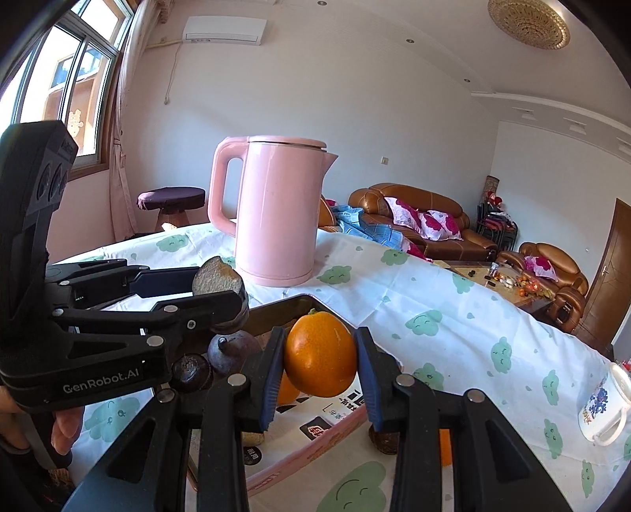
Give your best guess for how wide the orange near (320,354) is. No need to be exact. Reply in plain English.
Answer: The real width of the orange near (320,354) is roughly 3 cm.
